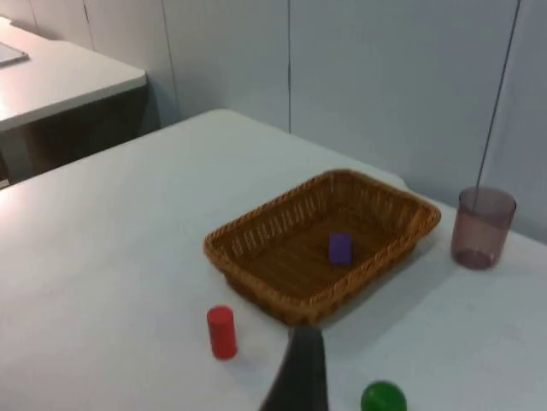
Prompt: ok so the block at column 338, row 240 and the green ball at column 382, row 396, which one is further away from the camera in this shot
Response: the block

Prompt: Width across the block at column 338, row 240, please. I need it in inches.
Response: 1.2 inches

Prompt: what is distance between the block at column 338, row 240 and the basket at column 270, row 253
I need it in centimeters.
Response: 10.0 centimeters

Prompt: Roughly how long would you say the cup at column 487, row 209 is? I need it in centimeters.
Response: 11.1 centimeters

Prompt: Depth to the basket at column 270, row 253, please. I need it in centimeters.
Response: 73.9 centimeters

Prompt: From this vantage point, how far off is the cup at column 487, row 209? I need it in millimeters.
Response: 702 millimeters

